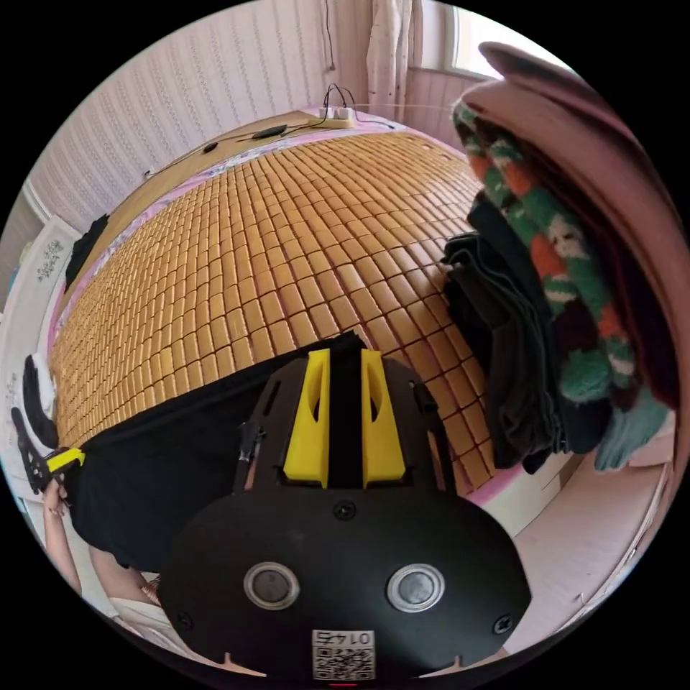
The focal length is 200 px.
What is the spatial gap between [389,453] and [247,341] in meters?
0.151

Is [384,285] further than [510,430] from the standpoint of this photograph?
Yes

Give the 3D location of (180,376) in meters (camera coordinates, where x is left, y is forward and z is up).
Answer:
(0.166, 0.160, -0.024)

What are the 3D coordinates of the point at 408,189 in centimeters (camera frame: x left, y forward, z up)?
(-8.9, 23.2, 23.7)

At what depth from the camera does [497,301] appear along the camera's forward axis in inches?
4.85

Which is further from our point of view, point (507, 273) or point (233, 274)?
point (233, 274)

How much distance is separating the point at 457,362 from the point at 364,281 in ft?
0.352

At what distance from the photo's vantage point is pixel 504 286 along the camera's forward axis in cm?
10.5

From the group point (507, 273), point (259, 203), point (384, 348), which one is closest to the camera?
point (507, 273)

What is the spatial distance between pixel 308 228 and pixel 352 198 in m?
0.079

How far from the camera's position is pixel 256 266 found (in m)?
0.193

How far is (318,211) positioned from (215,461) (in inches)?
11.36

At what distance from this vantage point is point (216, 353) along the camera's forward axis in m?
0.164

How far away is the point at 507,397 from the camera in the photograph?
11.1cm

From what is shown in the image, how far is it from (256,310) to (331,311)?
0.071 meters

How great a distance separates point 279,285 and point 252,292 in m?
0.029

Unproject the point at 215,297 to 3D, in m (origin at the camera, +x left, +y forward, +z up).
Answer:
(0.140, 0.184, 0.057)

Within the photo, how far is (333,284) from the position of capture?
0.178 meters

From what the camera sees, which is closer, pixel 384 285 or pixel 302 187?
pixel 384 285

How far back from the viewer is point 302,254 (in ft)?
0.632

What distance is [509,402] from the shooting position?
0.109 meters

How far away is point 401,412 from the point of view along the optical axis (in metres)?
0.078

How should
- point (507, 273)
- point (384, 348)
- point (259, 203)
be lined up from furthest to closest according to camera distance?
point (259, 203) > point (384, 348) > point (507, 273)
